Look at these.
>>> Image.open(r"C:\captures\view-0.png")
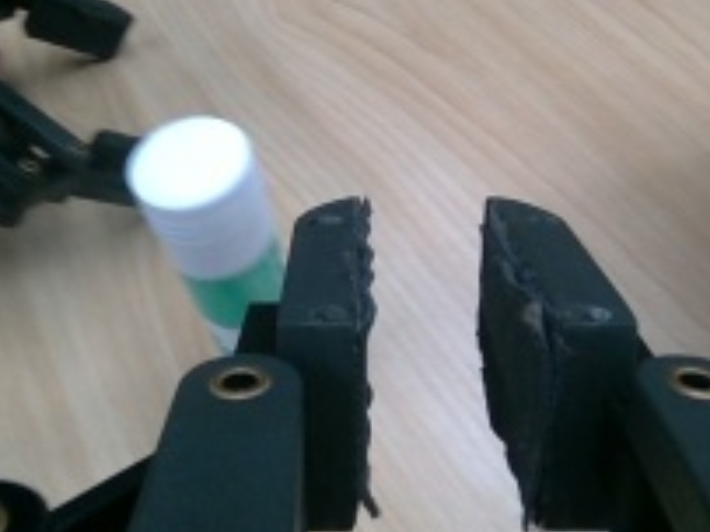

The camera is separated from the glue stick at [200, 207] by 5.9 in.
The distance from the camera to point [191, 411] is 2.7 in.
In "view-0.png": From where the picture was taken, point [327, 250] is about 3.6 in away.
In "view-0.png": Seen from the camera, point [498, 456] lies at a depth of 8.3 in.
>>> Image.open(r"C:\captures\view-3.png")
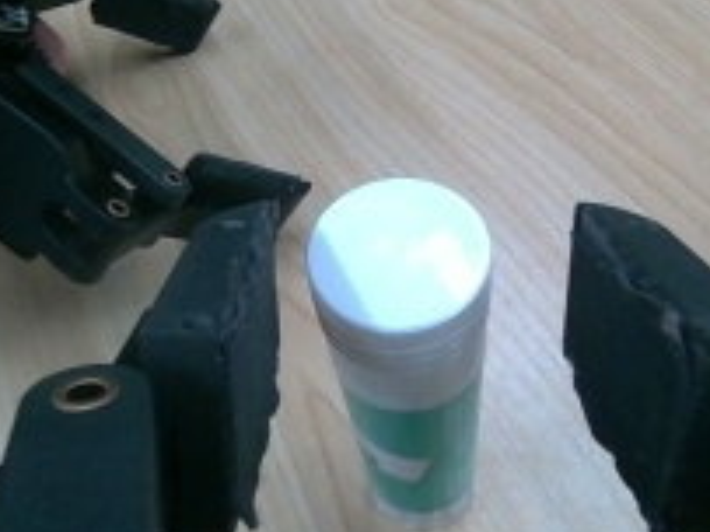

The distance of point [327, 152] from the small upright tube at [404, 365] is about 6.2 in.
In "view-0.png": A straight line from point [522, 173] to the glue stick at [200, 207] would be 5.9 in long.
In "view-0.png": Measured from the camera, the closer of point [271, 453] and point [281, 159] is point [271, 453].
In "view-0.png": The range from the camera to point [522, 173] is 10.5 in.
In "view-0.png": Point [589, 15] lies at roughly 12.2 in from the camera.
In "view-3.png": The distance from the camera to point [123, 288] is 8.7 in.
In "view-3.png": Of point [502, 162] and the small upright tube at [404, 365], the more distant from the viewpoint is point [502, 162].
